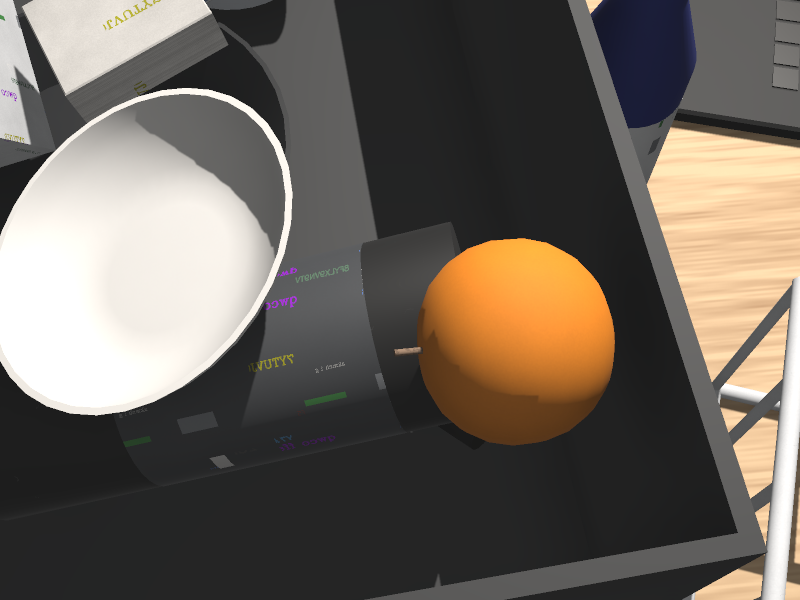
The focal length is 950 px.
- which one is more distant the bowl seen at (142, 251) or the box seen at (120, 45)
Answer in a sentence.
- Seen from the camera, of the bowl seen at (142, 251) and the box seen at (120, 45) the further one is the box.
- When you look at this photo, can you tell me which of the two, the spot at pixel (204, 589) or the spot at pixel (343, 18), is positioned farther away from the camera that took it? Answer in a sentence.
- Of the spot at pixel (204, 589) and the spot at pixel (343, 18), the more remote from the camera is the spot at pixel (343, 18).
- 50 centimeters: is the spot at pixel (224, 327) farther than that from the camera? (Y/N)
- N
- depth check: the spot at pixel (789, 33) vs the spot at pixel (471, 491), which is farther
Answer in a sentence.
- Ranking the spot at pixel (789, 33) and the spot at pixel (471, 491) by depth, the farther comes out as the spot at pixel (789, 33).
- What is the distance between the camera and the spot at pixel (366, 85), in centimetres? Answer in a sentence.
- The range from the camera to the spot at pixel (366, 85) is 62.8 centimeters.
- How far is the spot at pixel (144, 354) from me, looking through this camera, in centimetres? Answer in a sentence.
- The distance from the camera to the spot at pixel (144, 354) is 39.5 centimeters.
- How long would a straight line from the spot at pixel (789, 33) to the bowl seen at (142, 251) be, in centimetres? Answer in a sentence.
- The Euclidean distance from the spot at pixel (789, 33) to the bowl seen at (142, 251) measures 45.4 centimeters.
